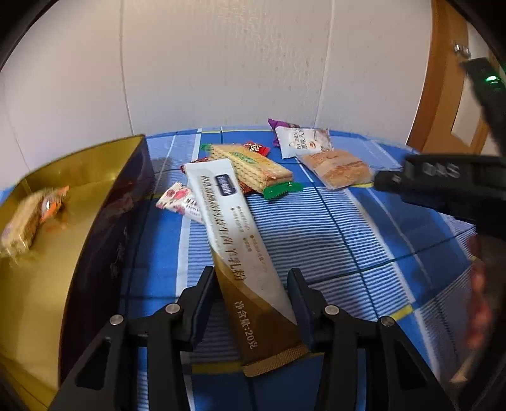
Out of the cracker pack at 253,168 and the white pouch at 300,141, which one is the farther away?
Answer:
white pouch
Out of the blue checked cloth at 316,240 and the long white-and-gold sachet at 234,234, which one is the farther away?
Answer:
blue checked cloth
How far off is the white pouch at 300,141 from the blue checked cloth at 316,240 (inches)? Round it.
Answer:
6
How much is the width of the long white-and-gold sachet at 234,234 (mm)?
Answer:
35
